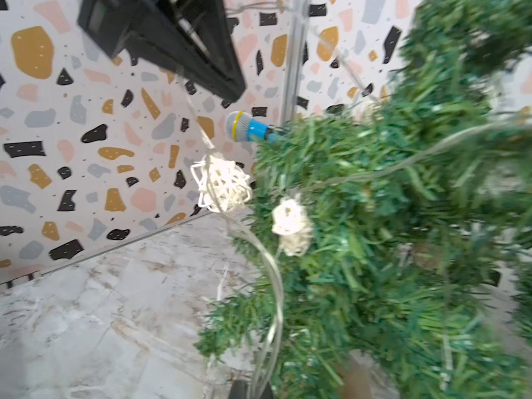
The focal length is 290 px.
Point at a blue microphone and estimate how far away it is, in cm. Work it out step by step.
Location: (243, 128)
Opposite edges: (225, 126), (272, 126)
Size in pixels = 272 − 225 = 47 px
Physical size ≈ 8.3 cm
Distance from the camera = focal length × physical size / size in pixels = 290 × 8.3 / 47 = 51.2 cm
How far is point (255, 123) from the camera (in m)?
0.513
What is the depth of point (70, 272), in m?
0.498
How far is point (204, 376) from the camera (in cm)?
36.9
